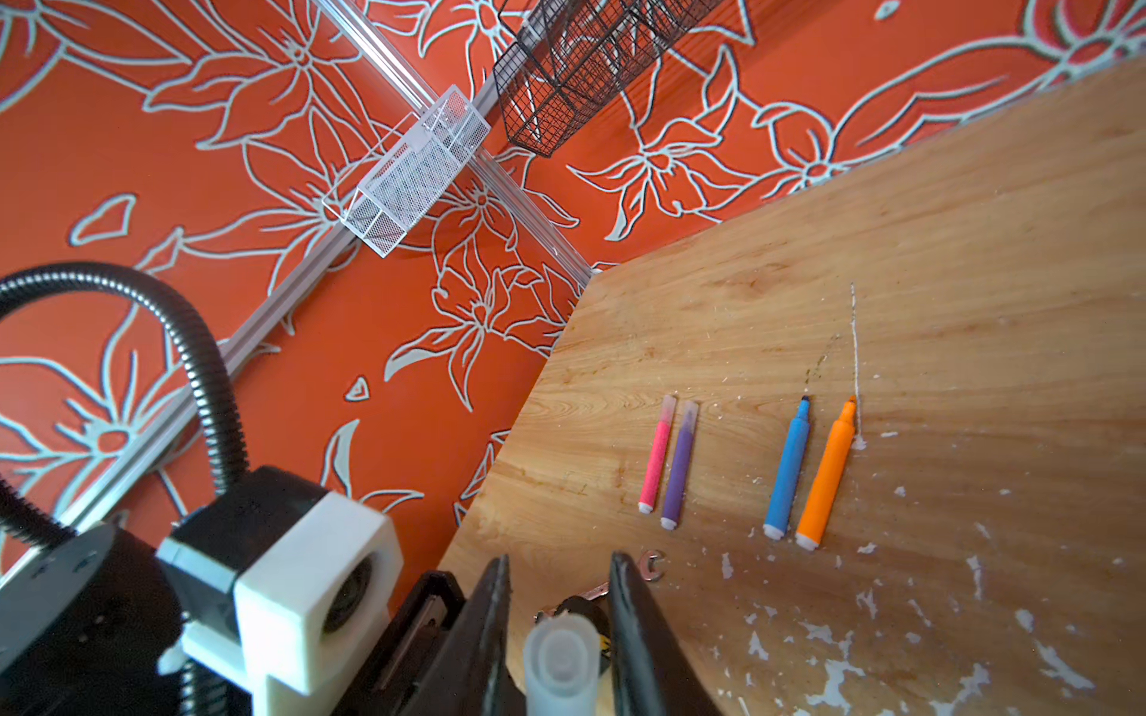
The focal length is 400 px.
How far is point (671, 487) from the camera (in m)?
0.41
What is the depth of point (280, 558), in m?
0.10
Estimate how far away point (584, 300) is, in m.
0.88
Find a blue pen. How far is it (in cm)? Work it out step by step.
Position in the image: (797, 434)
Opposite edges: (772, 538), (807, 397)
Size in pixels = √((807 − 772)² + (538 − 397)²) = 145 px
Physical size ≈ 12.1 cm
Depth = focal length × physical size / size in pixels = 400 × 12.1 / 145 = 33.4 cm
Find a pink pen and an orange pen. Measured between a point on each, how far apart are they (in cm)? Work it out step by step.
Pink pen: pixel (654, 471), depth ≈ 43.4 cm
Orange pen: pixel (813, 520), depth ≈ 29.6 cm
Gap across the image ≈ 8.6 cm
Depth gap = 43.4 − 29.6 = 13.8 cm
Distance = √(gap across the image² + depth gap²) = √(8.6² + 13.8²) = 16.3 cm
